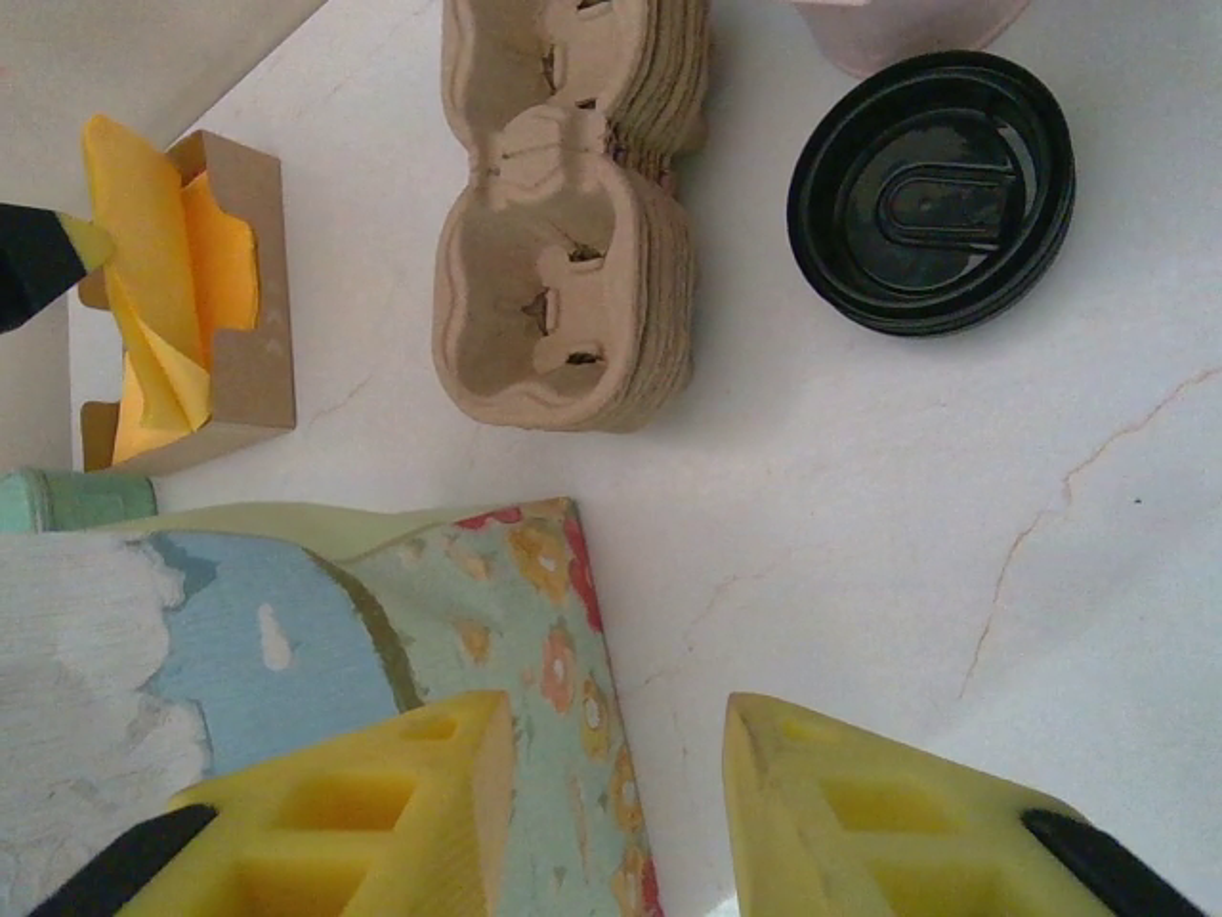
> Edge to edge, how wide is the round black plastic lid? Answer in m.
~0.089 metres
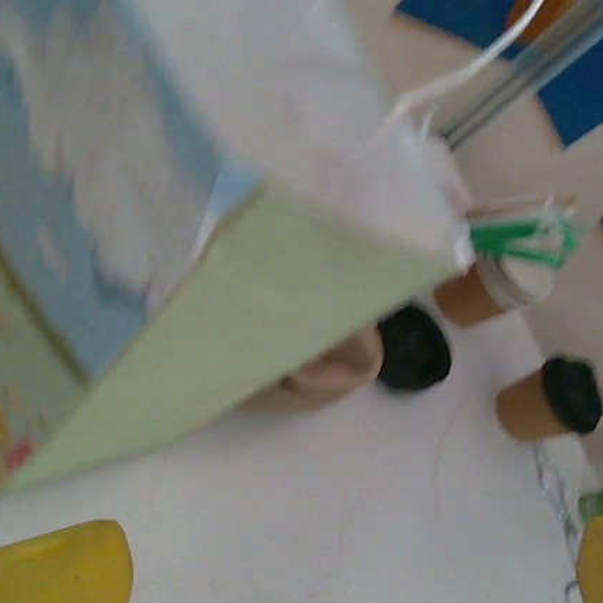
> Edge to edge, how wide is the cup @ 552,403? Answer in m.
~0.075 metres
